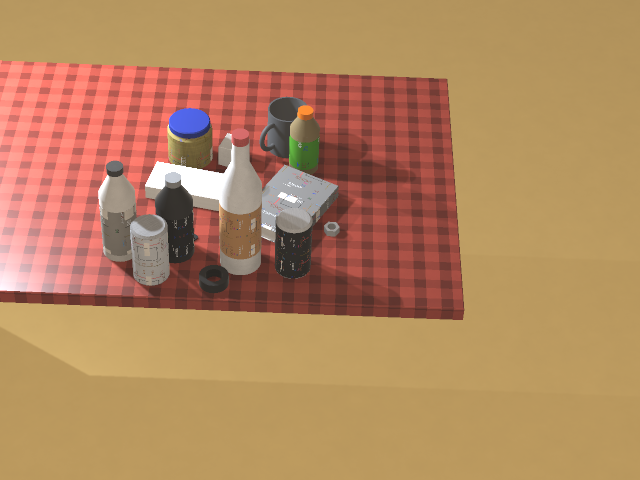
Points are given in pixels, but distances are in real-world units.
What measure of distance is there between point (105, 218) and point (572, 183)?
6.239 feet

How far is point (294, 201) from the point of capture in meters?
2.79

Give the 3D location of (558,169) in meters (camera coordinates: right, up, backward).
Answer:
(0.687, 0.203, -4.212)

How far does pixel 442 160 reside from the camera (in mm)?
2935

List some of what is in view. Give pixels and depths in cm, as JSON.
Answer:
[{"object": "can", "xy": [293, 243], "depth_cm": 260.8}, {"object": "bottle", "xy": [116, 213], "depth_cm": 260.8}]

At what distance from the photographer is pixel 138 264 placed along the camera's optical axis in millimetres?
2614

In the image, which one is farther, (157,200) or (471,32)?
(471,32)

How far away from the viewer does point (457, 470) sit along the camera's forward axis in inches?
133.96

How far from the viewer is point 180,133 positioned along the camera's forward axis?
2.82m

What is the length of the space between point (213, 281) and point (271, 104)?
0.45 m

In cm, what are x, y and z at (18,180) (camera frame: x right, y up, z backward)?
(-58.6, 11.6, -284.5)

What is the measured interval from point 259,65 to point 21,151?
67.19 inches

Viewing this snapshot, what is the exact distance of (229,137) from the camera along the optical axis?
2891 mm

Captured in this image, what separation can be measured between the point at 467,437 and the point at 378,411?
0.22 m

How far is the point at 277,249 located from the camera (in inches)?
103.95

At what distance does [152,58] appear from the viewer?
453.3 cm

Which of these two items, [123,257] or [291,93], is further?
[291,93]

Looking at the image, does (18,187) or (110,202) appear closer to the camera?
(110,202)
